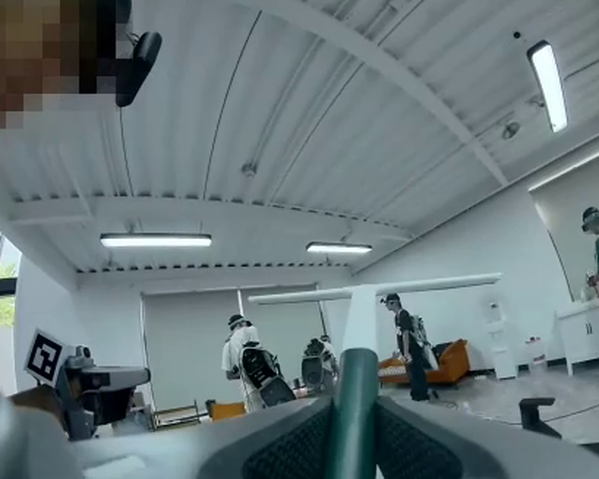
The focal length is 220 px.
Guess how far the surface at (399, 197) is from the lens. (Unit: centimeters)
Close to 285.7 centimeters.
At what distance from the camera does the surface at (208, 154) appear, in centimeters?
Roughly 190.6 centimeters from the viewpoint.
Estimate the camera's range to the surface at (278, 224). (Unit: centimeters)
I'd estimate 276.8 centimeters.
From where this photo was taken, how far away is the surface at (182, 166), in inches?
Roughly 76.6 inches from the viewpoint.
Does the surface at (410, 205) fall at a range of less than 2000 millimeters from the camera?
no
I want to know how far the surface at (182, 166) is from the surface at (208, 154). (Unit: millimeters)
My estimate is 266 millimeters.
